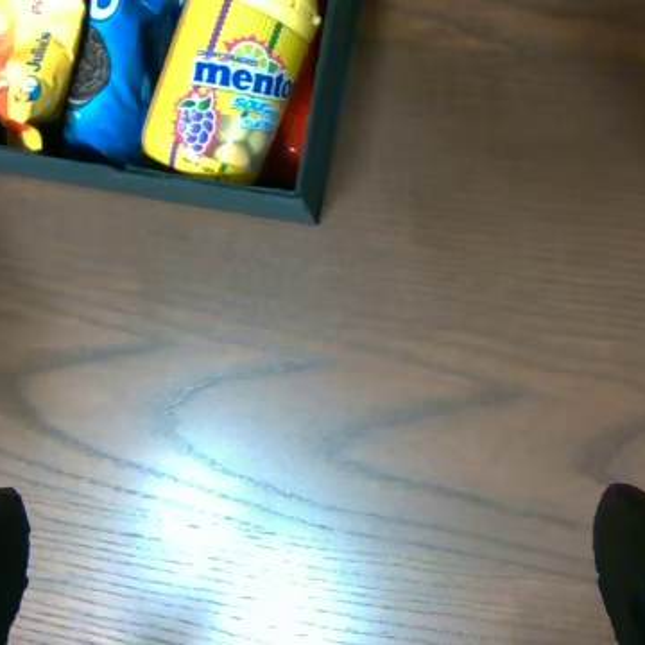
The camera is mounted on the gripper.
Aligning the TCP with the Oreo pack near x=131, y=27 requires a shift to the left.
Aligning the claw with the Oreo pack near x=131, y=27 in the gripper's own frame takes 0.079 m left and 0.083 m up.
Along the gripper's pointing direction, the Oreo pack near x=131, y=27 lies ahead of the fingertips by 0.219 m.
